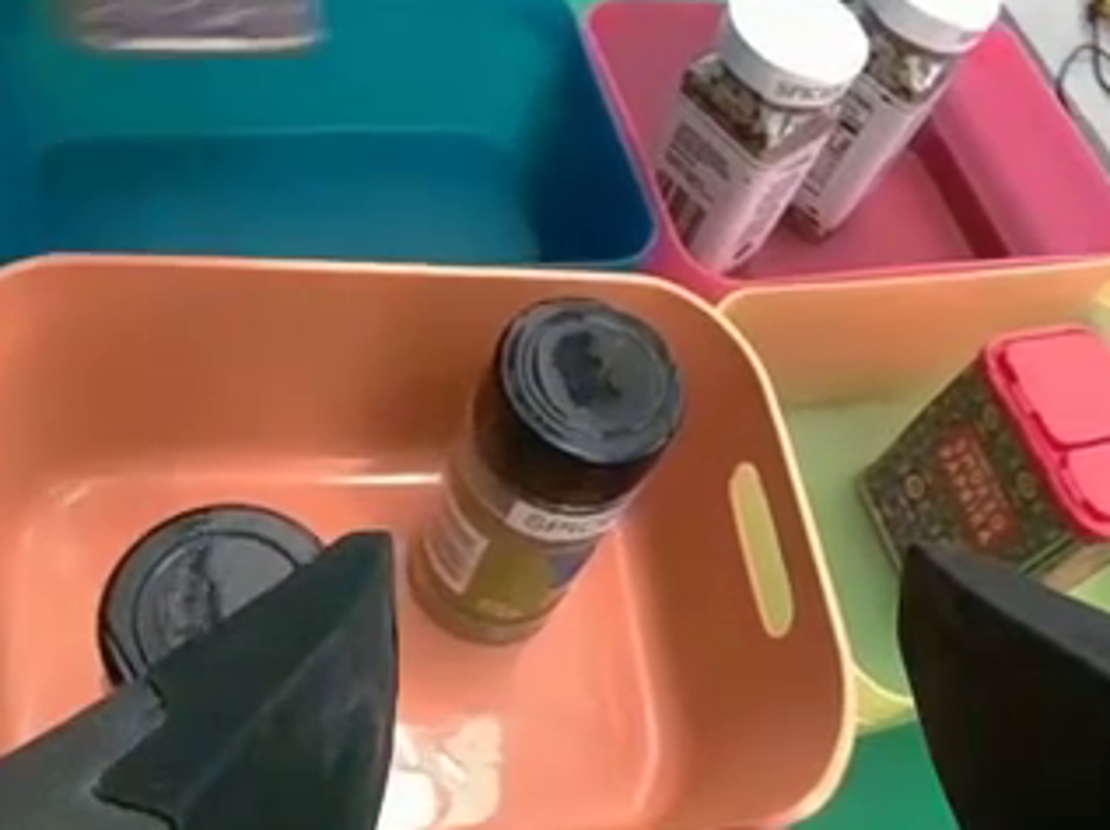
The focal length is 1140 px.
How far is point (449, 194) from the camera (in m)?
0.418
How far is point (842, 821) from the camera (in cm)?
33.2
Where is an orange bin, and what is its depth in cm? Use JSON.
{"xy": [131, 393], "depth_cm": 30.4}
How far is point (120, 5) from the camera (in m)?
0.203
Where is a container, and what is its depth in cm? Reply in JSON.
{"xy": [863, 344], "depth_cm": 37.4}
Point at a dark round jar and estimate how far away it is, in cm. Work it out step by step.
Location: (576, 411)
Opposite edges: (463, 439), (623, 510)
Apparent size = sqrt((623 - 463)^2 + (510 - 439)^2) = 175 px
True size: about 4.0 cm
Distance = focal length * true size / apparent size = 1140 * 4.0 / 175 = 26.1 cm
